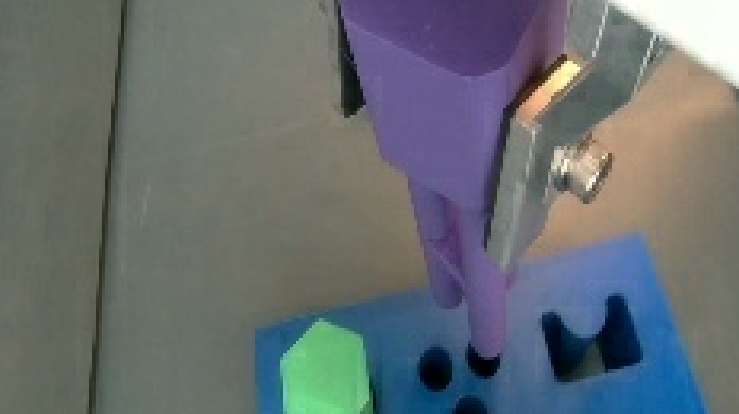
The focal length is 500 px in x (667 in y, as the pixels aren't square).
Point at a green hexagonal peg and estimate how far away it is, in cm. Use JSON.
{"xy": [326, 383], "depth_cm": 21.5}
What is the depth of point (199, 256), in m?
0.351
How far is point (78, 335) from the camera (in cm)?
31.7
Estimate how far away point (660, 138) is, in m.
0.380
